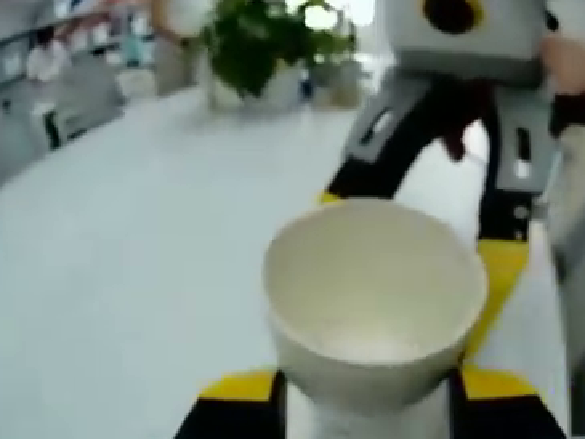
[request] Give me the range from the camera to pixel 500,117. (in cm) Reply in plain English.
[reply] Along the camera's viewing axis, pixel 500,117 is 14.0cm out.
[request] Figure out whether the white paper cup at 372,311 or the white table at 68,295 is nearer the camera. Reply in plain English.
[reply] Looking at the white table at 68,295 and the white paper cup at 372,311, what sits nearer the lens is the white paper cup.
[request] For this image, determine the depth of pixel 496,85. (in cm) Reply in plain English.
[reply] Looking through the camera, pixel 496,85 is about 14.5cm away.
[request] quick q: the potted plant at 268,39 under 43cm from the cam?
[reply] No
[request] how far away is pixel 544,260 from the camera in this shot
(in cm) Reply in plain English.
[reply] In camera coordinates, pixel 544,260 has a depth of 29.2cm.
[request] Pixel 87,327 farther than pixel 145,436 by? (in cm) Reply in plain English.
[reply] Behind pixel 145,436, at a greater camera distance, sits pixel 87,327, by 9.4cm.
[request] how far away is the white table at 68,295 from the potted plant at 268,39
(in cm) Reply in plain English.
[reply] A straight line from the potted plant at 268,39 to the white table at 68,295 would be 60.3cm long.
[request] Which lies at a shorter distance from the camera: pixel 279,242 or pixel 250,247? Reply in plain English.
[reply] The nearer to the camera, of pixel 279,242 and pixel 250,247, is pixel 279,242.
